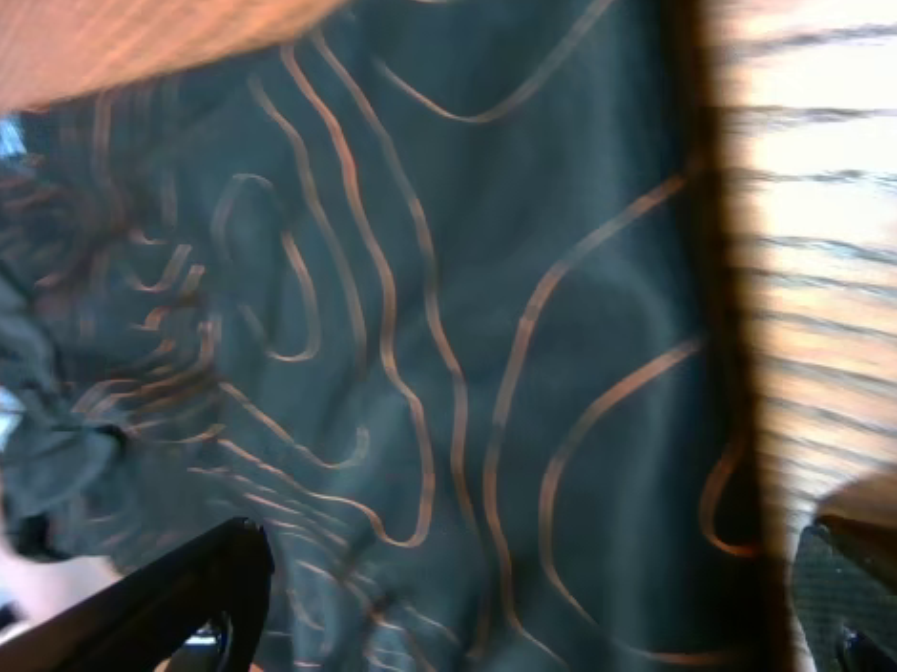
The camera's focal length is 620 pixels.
Q: fingertips to the cloth at (319, 262), forward component along the approach axis only, in millimetres?
A: 69 mm
Q: How do I reposition the tool tip sideways and up or down so it's aimed at the cloth at (319, 262), in millimetres?
A: left: 51 mm; up: 23 mm
